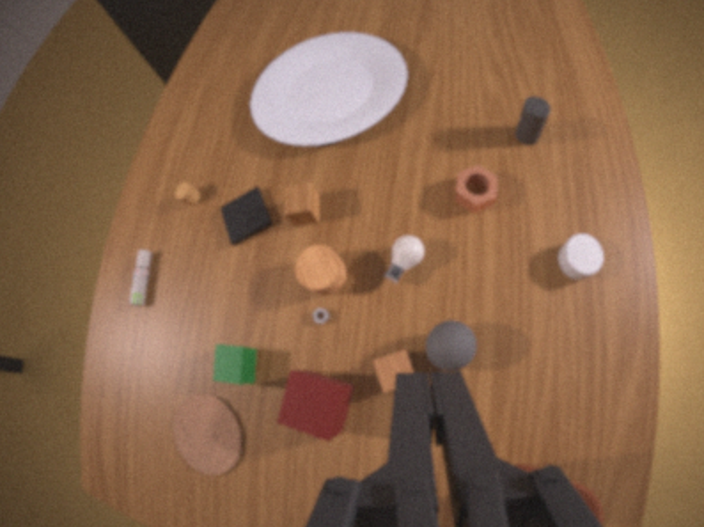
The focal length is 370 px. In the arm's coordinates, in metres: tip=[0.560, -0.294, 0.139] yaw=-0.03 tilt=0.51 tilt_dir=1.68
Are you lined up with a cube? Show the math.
Cube: at (392, 366)
Where the gripper would land: (428, 377)
Offset right in the image ≈ -0.029 m
Offset up in the image ≈ 0.010 m
Image right, in the arm's axes = (cos(yaw), sin(yaw)) = (cos(-0.03), sin(-0.03)) = (1.000, -0.030)
Image up, in the arm's axes = (-sin(yaw), cos(yaw)) = (0.030, 1.000)
Move = offset right * image right + offset up * image up = -0.029 * (1.000, -0.030) + 0.010 * (0.030, 1.000) = (-0.029, 0.011) m
Goal = tip + move = (0.560, -0.294) + (-0.029, 0.011) = (0.531, -0.283) m
Length of the move = sqrt((-0.029)^2 + 0.011^2) = 0.031 m
Lined up (within 0.02 m)? 0.031 >= 0.02, so no
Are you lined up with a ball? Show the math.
Ball: at (451, 345)
Where the gripper would land: (428, 377)
Offset right in the image ≈ 0.018 m
Offset up in the image ≈ 0.026 m
Image right, in the arm's axes = (cos(yaw), sin(yaw)) = (cos(-0.03), sin(-0.03)) = (1.000, -0.030)
Image up, in the arm's axes = (-sin(yaw), cos(yaw)) = (0.030, 1.000)
Move = offset right * image right + offset up * image up = 0.018 * (1.000, -0.030) + 0.026 * (0.030, 1.000) = (0.019, 0.025) m
Goal = tip + move = (0.560, -0.294) + (0.019, 0.025) = (0.579, -0.269) m
Length of the move = sqrt(0.019^2 + 0.025^2) = 0.031 m
Lined up (within 0.02 m)? 0.031 >= 0.02, so no
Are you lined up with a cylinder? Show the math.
Cylinder: at (320, 270)
Where the gripper would land: (428, 377)
Offset right in the image ≈ -0.093 m
Offset up in the image ≈ 0.094 m
Image right, in the arm's axes = (cos(yaw), sin(yaw)) = (cos(-0.03), sin(-0.03)) = (1.000, -0.030)
Image up, in the arm's axes = (-sin(yaw), cos(yaw)) = (0.030, 1.000)
Move = offset right * image right + offset up * image up = -0.093 * (1.000, -0.030) + 0.094 * (0.030, 1.000) = (-0.090, 0.097) m
Goal = tip + move = (0.560, -0.294) + (-0.090, 0.097) = (0.470, -0.197) m
Length of the move = sqrt((-0.090)^2 + 0.097^2) = 0.132 m
Lined up (within 0.02 m)? 0.132 >= 0.02, so no
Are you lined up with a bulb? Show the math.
Bulb: at (405, 256)
Where the gripper would land: (428, 377)
Offset right in the image ≈ -0.017 m
Offset up in the image ≈ 0.106 m
Image right, in the arm's axes = (cos(yaw), sin(yaw)) = (cos(-0.03), sin(-0.03)) = (1.000, -0.030)
Image up, in the arm's axes = (-sin(yaw), cos(yaw)) = (0.030, 1.000)
Move = offset right * image right + offset up * image up = -0.017 * (1.000, -0.030) + 0.106 * (0.030, 1.000) = (-0.014, 0.107) m
Goal = tip + move = (0.560, -0.294) + (-0.014, 0.107) = (0.546, -0.187) m
Length of the move = sqrt((-0.014)^2 + 0.107^2) = 0.108 m
Lined up (within 0.02 m)? 0.108 >= 0.02, so no
